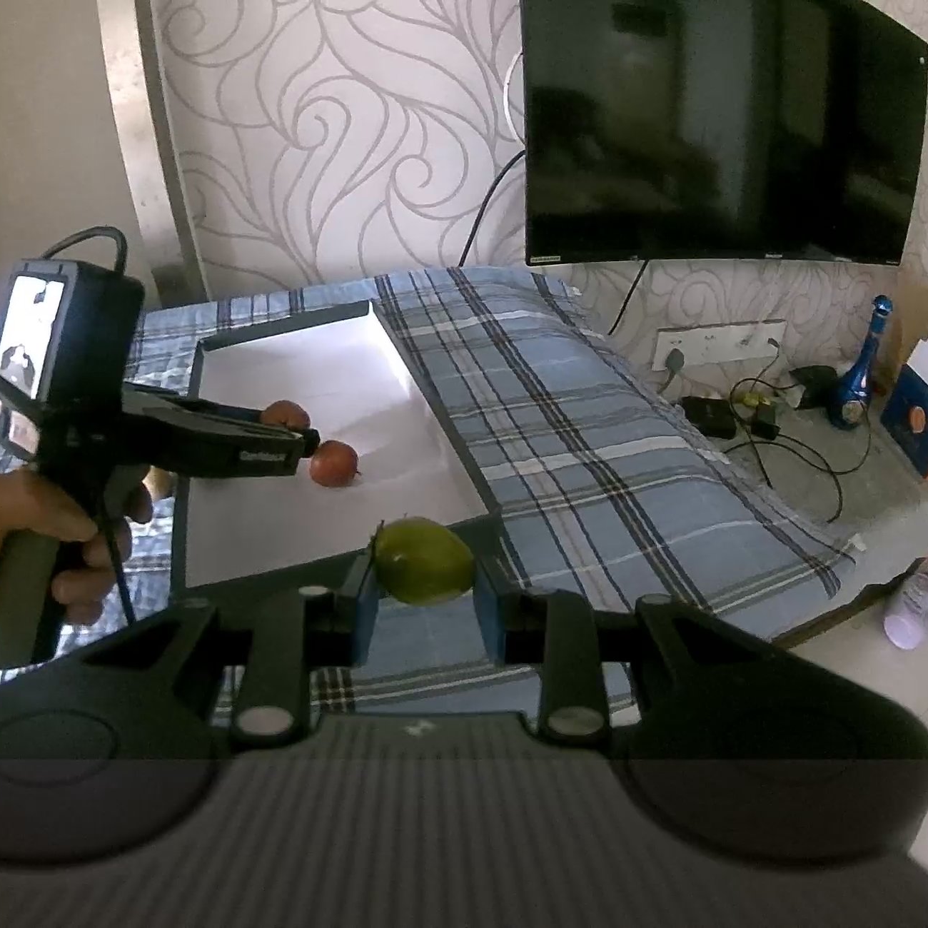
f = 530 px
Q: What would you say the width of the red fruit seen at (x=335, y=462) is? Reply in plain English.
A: About 3.0 centimeters.
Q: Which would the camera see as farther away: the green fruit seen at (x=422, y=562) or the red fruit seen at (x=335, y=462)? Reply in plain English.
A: The red fruit is further away.
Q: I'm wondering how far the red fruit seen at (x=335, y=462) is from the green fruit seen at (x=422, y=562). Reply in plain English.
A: Close to 20.1 centimeters.
